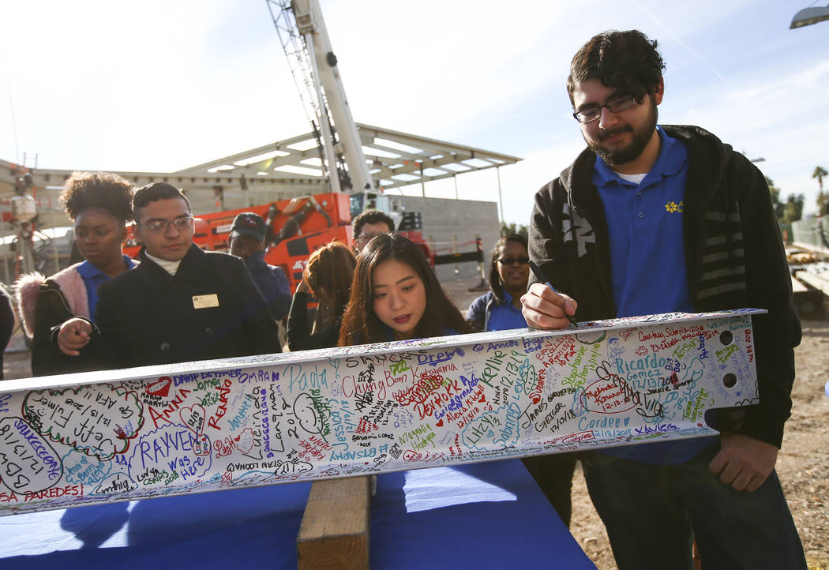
Tip to tip, the man's black-framed eyeglasses seen at <609, 106> measures about 5.6 inches.
Tip to tip, the blue polo shirt seen at <650, 261> measures about 25.7 inches.
Tip to tip, the black marker pen measures about 5.7 inches.
The blue polo shirt seen at <650, 261> appears at a camera distance of 45.1 inches.
The estimated depth of the man wearing baseball cap from the camera is 110.2 inches.
